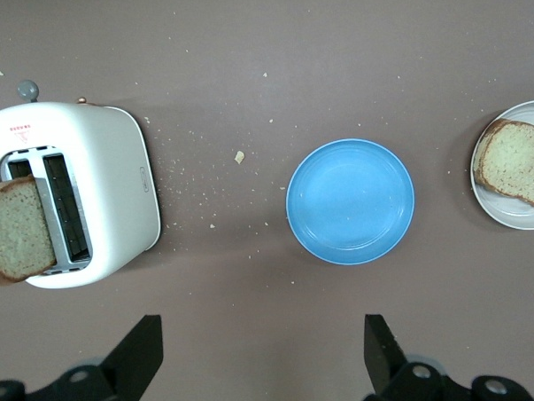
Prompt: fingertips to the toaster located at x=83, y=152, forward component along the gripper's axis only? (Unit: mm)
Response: Looks like 232 millimeters.

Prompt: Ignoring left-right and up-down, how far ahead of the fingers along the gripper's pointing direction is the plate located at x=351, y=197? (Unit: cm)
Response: 38.6 centimeters forward.

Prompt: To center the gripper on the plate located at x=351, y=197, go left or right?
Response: It's right for the plate located at x=351, y=197.

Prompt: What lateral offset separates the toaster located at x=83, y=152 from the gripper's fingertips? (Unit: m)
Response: Estimate: 0.220 meters to the left.

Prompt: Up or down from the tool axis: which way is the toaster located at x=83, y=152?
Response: It's up.

